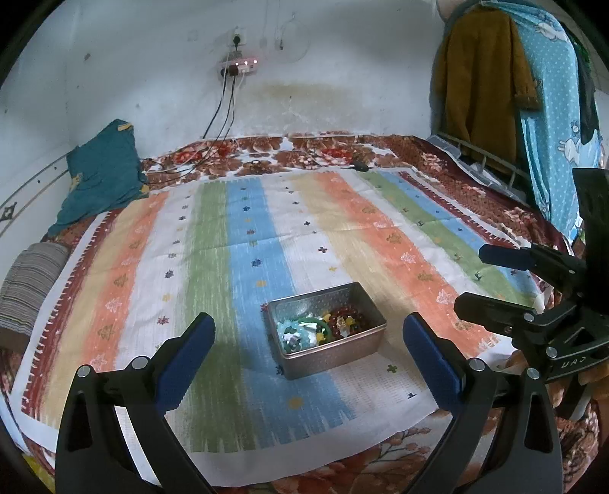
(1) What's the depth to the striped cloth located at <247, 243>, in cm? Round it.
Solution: approximately 51cm
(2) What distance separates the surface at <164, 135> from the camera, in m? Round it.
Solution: approximately 0.87m
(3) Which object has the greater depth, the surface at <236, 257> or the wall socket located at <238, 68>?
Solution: the wall socket located at <238, 68>
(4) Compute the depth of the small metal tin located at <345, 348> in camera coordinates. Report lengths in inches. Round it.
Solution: approximately 11in
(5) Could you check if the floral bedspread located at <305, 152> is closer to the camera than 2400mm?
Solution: yes
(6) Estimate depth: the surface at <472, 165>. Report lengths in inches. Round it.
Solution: approximately 40in
